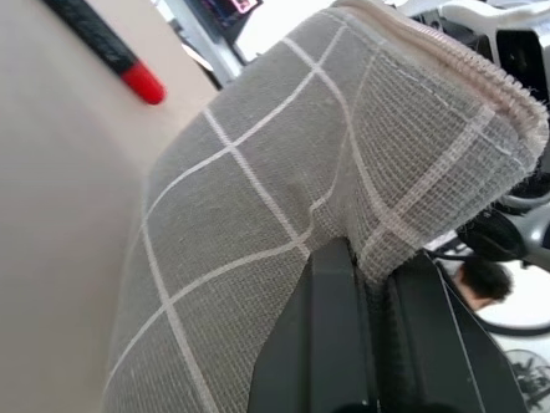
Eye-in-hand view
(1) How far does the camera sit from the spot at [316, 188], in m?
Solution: 0.120 m.
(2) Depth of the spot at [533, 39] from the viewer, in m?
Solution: It's roughly 0.154 m from the lens.
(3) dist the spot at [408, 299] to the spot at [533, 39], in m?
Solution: About 0.128 m, straight-line.
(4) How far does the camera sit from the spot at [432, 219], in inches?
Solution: 2.8 in or so.
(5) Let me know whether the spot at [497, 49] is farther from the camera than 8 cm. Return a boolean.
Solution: true
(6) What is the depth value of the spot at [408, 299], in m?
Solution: It's about 0.068 m away.
